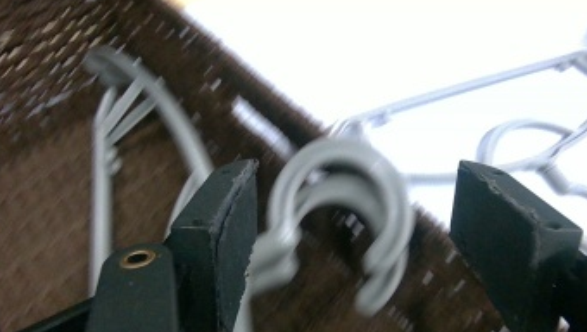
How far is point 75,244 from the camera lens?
26.1 centimetres

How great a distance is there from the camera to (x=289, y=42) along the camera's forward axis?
0.396 meters

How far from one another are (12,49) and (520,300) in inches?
12.95

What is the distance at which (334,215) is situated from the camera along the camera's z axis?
0.220 m

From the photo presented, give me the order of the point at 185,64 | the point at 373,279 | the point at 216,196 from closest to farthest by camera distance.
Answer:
the point at 216,196 < the point at 373,279 < the point at 185,64

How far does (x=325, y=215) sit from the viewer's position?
23.1 cm

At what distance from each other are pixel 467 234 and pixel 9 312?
269mm

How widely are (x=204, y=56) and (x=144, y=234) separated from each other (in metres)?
0.129

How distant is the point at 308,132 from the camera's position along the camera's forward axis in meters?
0.183

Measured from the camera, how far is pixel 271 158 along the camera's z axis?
0.783 feet

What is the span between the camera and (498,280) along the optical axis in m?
0.079

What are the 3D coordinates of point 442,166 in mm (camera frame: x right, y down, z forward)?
(131, 1, 318)

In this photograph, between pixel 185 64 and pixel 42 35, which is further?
pixel 42 35

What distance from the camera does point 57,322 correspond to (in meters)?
0.064

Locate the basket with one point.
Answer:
(340, 208)

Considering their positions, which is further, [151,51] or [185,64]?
[151,51]

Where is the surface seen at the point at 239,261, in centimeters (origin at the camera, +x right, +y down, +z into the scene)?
(-1.2, 2.2, 8.7)

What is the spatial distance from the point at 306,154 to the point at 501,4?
427 millimetres
